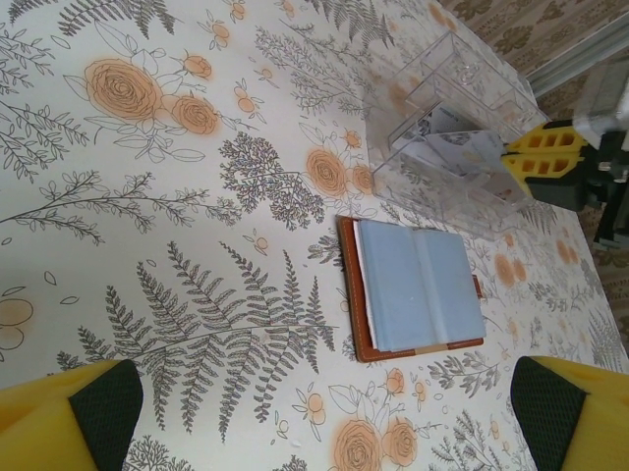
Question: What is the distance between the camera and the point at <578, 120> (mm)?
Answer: 206

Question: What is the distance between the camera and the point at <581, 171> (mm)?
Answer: 256

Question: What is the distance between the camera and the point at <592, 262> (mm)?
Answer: 651

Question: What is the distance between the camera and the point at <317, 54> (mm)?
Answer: 344

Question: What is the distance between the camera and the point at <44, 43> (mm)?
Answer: 194

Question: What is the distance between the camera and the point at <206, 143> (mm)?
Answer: 236

